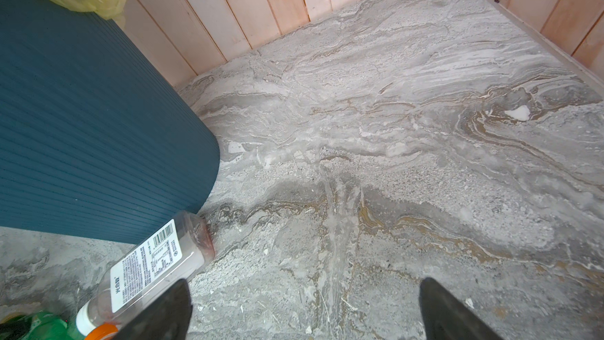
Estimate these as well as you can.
Query: The white-capped bottle at (176, 253) would end up on which side, left or right, if the picture were turned through 180°?
Result: right
Query: If the gripper's shell got scuffed by the white-capped bottle at (176, 253), which side, left or right in the camera's view, would the scuff least likely be on?
Result: right
